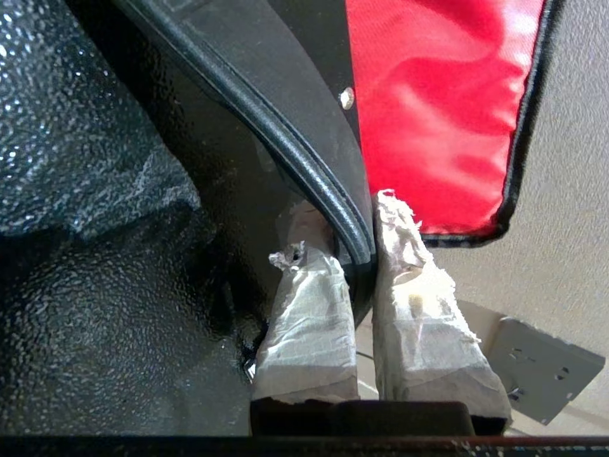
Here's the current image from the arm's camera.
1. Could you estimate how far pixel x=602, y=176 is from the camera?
24 centimetres
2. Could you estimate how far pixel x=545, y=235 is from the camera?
30 centimetres
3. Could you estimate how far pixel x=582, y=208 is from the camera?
27 centimetres
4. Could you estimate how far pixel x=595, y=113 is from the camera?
22 centimetres
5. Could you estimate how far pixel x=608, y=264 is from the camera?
28 centimetres
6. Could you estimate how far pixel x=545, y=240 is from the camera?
30 centimetres
